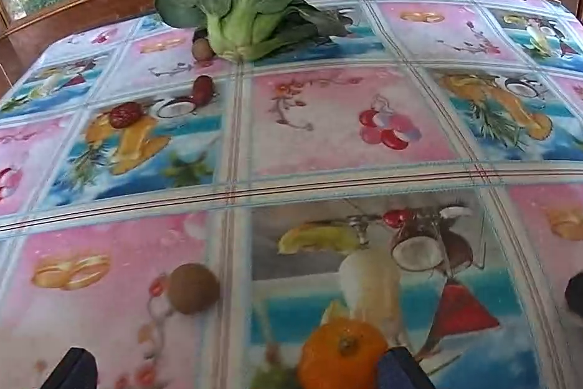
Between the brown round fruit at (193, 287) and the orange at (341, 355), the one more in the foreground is the orange.
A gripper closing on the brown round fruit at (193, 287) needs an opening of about 2.2 centimetres.
